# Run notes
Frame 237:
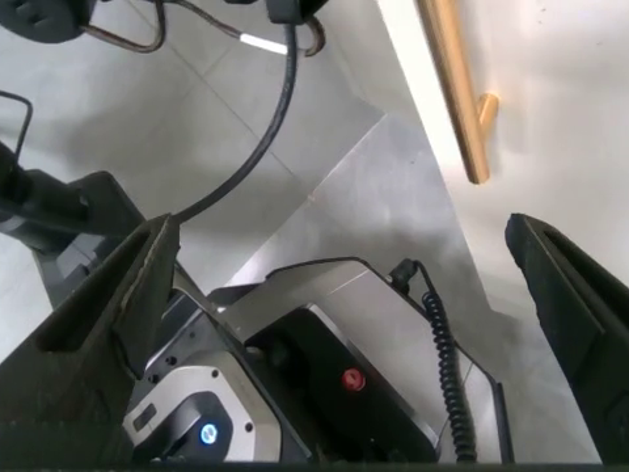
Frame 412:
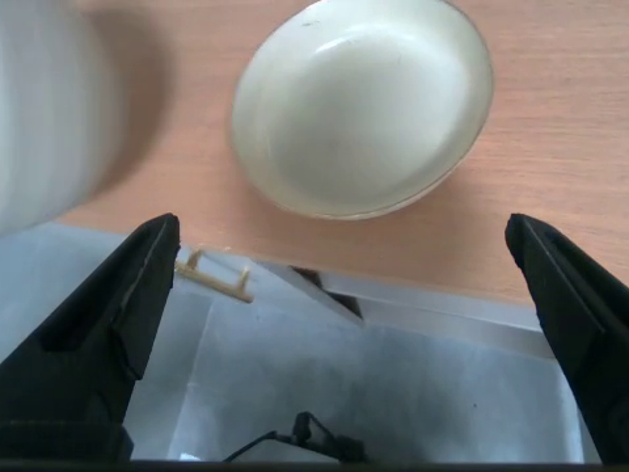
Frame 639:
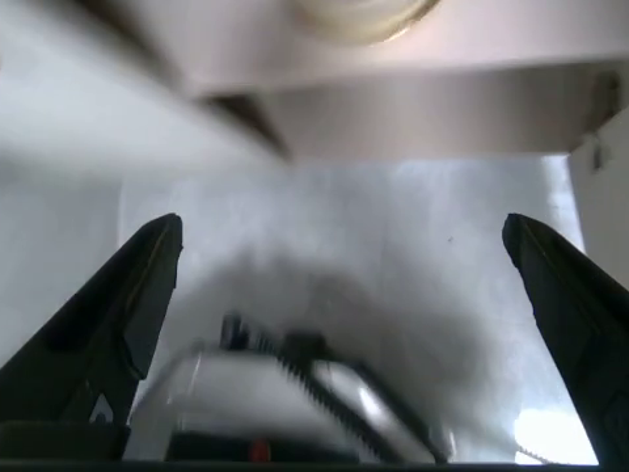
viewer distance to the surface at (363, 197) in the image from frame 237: 92.9 cm
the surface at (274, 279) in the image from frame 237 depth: 92.0 cm
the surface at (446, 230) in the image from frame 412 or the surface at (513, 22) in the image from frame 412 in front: the surface at (446, 230) in the image from frame 412
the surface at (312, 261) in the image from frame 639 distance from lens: 76.0 cm
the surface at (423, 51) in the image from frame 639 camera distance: 34.0 cm
